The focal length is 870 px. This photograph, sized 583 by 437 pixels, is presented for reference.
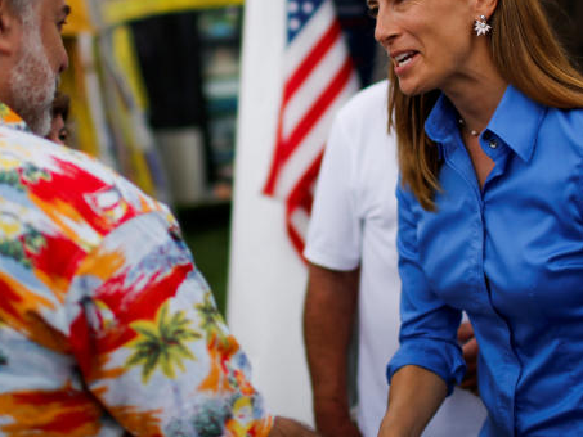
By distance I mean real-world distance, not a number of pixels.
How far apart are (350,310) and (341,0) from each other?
1.48m

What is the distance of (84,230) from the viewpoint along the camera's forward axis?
1158 millimetres

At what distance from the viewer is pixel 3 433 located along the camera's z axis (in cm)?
122

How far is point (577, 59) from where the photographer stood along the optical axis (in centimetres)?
190

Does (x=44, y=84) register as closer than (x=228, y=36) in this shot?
Yes

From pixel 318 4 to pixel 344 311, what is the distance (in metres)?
1.35

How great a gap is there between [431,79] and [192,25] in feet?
36.8

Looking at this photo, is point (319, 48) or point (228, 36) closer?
point (319, 48)

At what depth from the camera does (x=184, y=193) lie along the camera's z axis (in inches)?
520

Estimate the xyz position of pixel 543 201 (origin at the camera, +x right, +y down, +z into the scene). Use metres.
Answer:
(0.46, -0.03, 1.63)

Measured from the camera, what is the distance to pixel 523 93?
171 centimetres

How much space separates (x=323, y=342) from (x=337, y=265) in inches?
8.8

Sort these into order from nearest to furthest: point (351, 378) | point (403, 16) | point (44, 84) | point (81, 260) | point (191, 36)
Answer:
point (81, 260), point (44, 84), point (403, 16), point (351, 378), point (191, 36)

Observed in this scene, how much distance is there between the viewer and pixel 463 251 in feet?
5.76

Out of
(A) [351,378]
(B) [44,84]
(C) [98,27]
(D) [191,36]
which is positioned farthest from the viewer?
(D) [191,36]

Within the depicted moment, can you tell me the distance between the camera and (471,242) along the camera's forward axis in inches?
68.5

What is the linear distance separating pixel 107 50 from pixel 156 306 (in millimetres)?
8754

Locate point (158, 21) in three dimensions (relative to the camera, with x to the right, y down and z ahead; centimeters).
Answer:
(-196, -292, 1254)

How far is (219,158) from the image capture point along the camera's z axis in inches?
519

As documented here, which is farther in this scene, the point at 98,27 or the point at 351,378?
the point at 98,27

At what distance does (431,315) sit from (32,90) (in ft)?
3.37

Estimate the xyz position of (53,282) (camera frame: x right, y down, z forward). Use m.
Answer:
(-0.32, 0.09, 1.15)

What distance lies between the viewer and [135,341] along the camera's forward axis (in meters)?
1.18
